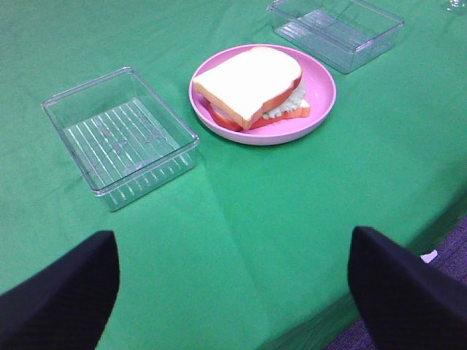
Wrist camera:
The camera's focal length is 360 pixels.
Moving forward 6.4 inches along where it's aimed, does the hand stay short of the plate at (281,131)? Yes.
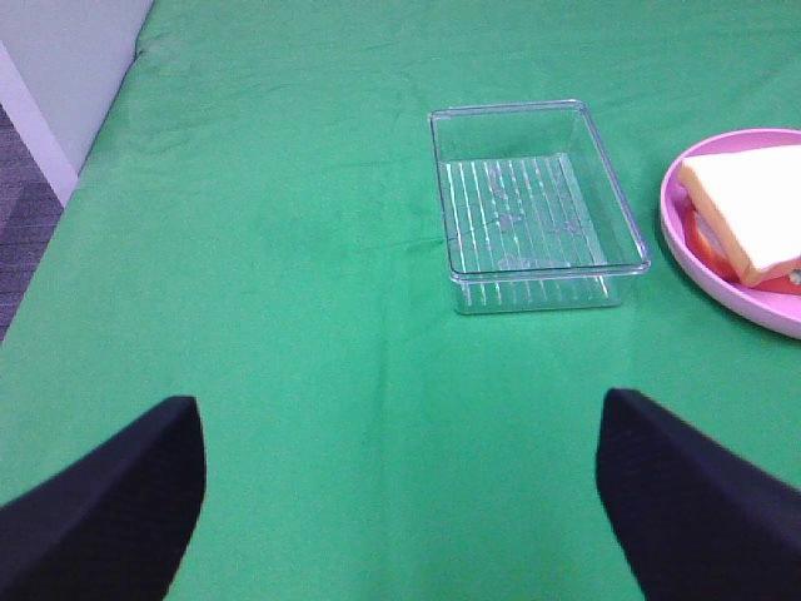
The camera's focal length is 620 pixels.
Moving forward 4.4 inches along where it's aimed, does the hand stay short of the plate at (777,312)? Yes.
